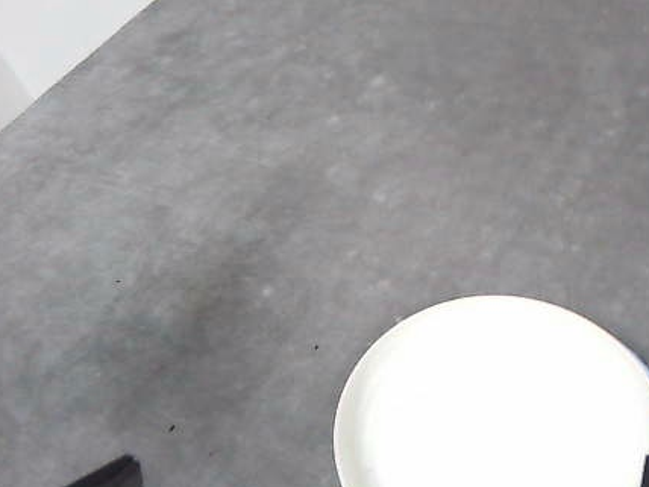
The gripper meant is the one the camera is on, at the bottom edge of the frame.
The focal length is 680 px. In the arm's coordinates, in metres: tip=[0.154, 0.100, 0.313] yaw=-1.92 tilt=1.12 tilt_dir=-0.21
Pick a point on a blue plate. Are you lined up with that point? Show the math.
Blue plate: pixel (561, 458)
Where the gripper would land if lowered vertically: below the image
Gap right in the image ≈ 0.035 m
Gap up in the image ≈ 0.159 m
Image right, in the arm's axes = (cos(yaw), sin(yaw)) = (cos(-1.92), sin(-1.92)) = (-0.342, -0.940)
Image up, in the arm's axes = (-sin(yaw), cos(yaw)) = (0.940, -0.342)
Move = gap right × image right + gap up × image up = 0.035 × (-0.342, -0.940) + 0.159 × (0.940, -0.342) = (0.137, -0.087) m
Target = tip + move = (0.154, 0.100) + (0.137, -0.087) = (0.291, 0.013) m
Distance to move = √(0.137² + (-0.087)²) = 0.162 m
Lined up (within 0.02 m)? 0.162 ≥ 0.02, so no
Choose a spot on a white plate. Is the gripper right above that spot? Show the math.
White plate: pixel (502, 434)
Where the gripper would land if lowered vertically: below the image
Gap right in the image ≈ -0.001 m
Gap up in the image ≈ 0.181 m
Image right, in the arm's axes = (cos(yaw), sin(yaw)) = (cos(-1.92), sin(-1.92)) = (-0.342, -0.940)
Image up, in the arm's axes = (-sin(yaw), cos(yaw)) = (0.940, -0.342)
Move = gap right × image right + gap up × image up = -0.001 × (-0.342, -0.940) + 0.181 × (0.940, -0.342) = (0.170, -0.061) m
Target = tip + move = (0.154, 0.100) + (0.170, -0.061) = (0.324, 0.039) m
Distance to move = √(0.170² + (-0.061)²) = 0.181 m
Lined up (within 0.02 m)? 0.181 ≥ 0.02, so no
